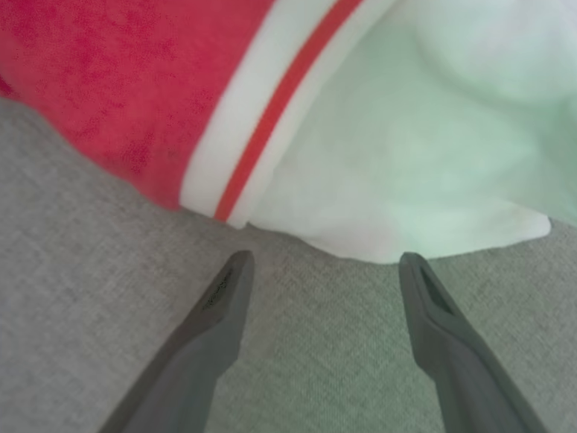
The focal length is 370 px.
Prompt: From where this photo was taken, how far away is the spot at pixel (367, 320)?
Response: Looks like 13.6 cm.

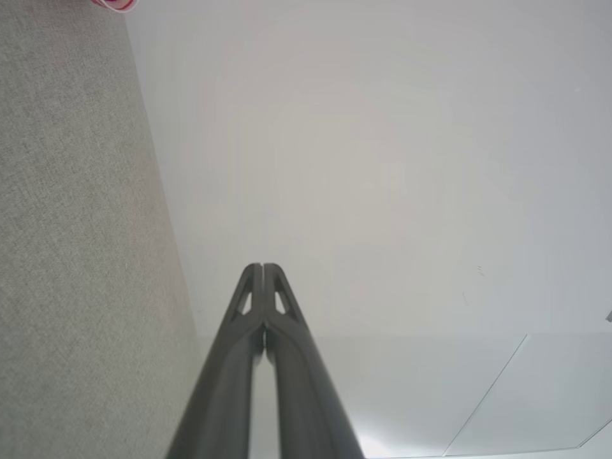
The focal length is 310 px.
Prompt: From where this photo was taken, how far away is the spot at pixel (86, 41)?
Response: Looks like 20.4 cm.

